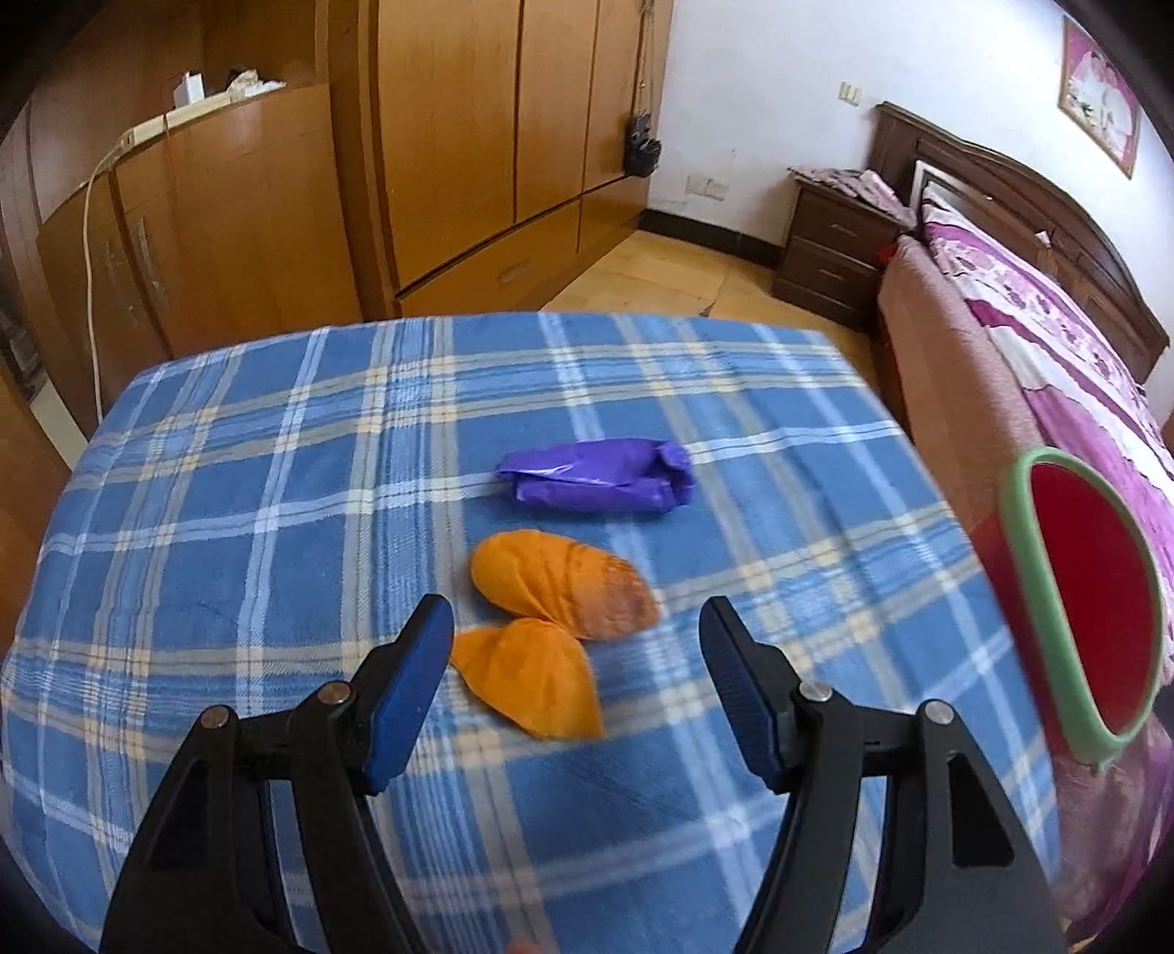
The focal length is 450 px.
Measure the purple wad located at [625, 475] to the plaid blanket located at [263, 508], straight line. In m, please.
0.159 m
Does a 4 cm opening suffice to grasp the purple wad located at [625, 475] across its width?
yes
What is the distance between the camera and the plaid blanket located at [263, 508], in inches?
6.5 in
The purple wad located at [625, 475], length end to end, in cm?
7.2 cm
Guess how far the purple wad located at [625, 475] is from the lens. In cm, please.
16.7 cm
